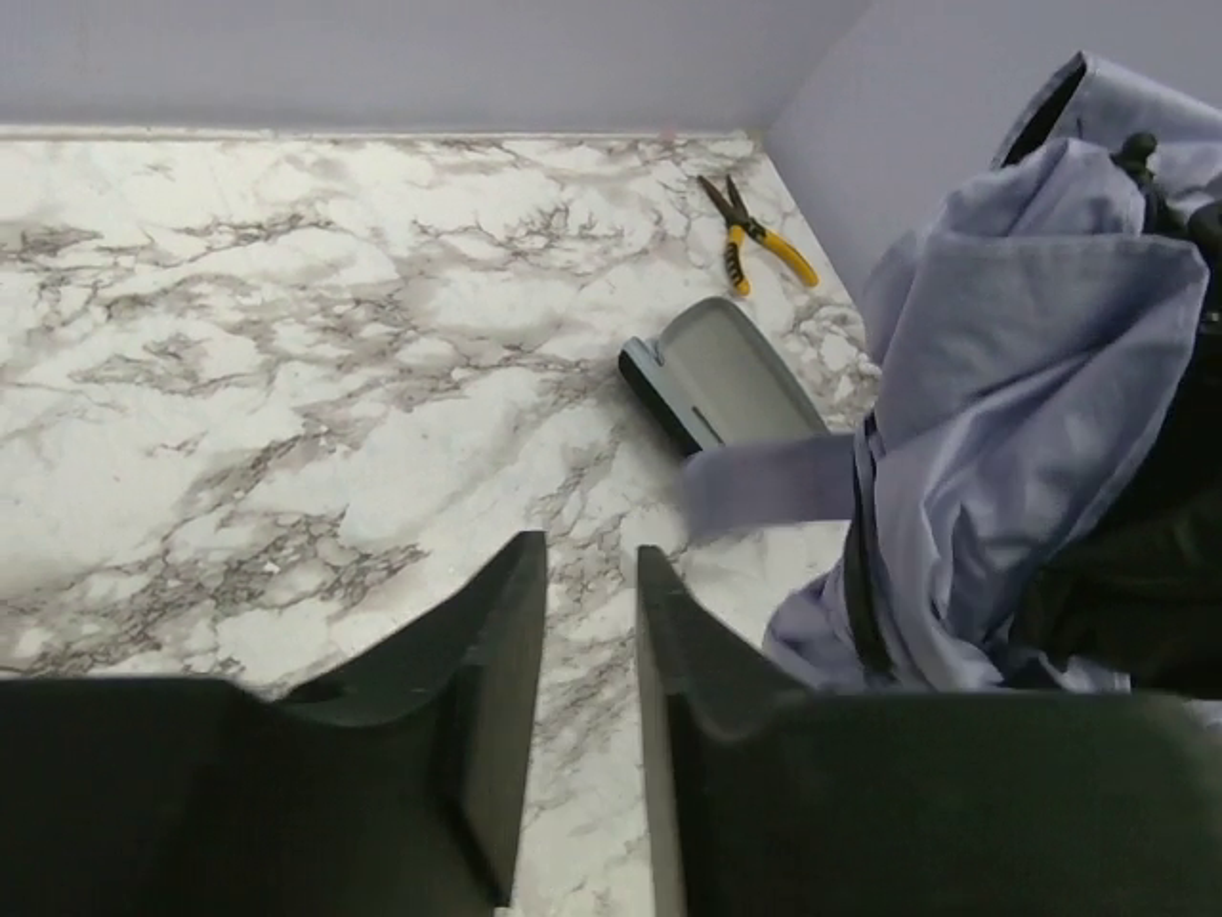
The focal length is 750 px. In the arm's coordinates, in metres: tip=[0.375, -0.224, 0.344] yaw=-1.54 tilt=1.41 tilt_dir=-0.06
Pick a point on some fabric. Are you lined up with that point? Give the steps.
Fabric: at (1033, 323)
Spot straight below the gripper: (314, 765)
Offset right in the picture ≈ 0.018 m
Offset up in the picture ≈ 0.003 m
Picture right, in the arm's axes = (cos(yaw), sin(yaw)) = (cos(-1.54), sin(-1.54)) = (0.031, -1.000)
Picture up, in the arm's axes = (-sin(yaw), cos(yaw)) = (1.000, 0.031)
Move = offset right × picture right + offset up × picture up = 0.018 × (0.031, -1.000) + 0.003 × (1.000, 0.031) = (0.004, -0.018) m
Goal = tip + move = (0.375, -0.224) + (0.004, -0.018) = (0.379, -0.242) m
Length of the move = √(0.004² + (-0.018)²) = 0.018 m
Lined up (within 0.02 m)? 0.018 < 0.02, so yes
